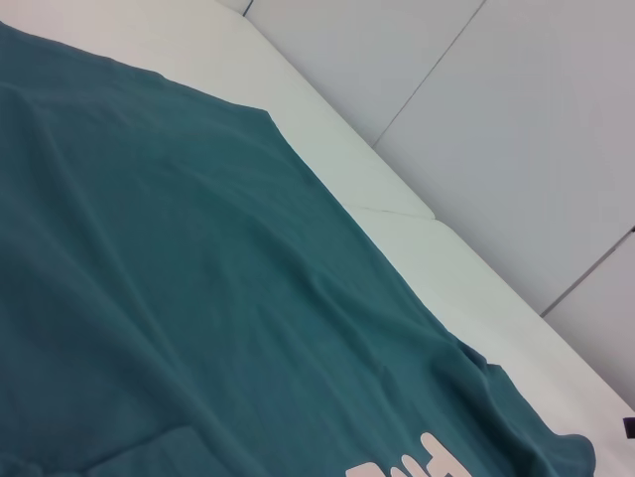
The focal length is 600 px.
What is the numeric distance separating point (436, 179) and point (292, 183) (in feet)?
1.32

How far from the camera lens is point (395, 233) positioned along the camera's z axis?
2.414 ft

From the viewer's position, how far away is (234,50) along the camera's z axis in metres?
0.94

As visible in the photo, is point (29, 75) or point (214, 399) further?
point (29, 75)

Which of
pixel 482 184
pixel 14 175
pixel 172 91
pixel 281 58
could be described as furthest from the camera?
pixel 281 58

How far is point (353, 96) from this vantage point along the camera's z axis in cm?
105.7

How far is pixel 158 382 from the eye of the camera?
291mm

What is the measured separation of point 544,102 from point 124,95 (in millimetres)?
604

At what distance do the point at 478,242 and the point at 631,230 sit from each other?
0.21m

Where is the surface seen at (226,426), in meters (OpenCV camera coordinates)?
(-0.043, 0.094, 0.310)

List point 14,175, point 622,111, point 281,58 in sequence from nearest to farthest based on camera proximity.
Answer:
point 14,175 < point 622,111 < point 281,58

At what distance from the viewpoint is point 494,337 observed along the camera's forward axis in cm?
66.6

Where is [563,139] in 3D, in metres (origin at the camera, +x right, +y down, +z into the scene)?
(0.355, -0.146, 0.860)

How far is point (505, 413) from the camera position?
1.595ft

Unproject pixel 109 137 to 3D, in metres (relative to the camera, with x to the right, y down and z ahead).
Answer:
(-0.155, -0.081, 0.469)

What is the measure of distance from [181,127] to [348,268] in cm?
20.4

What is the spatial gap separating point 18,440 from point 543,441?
42.1 centimetres

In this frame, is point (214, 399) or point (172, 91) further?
point (172, 91)

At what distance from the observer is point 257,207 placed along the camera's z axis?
0.54m

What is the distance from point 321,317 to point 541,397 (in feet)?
0.96

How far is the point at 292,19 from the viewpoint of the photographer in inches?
44.48

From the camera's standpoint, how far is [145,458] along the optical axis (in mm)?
248
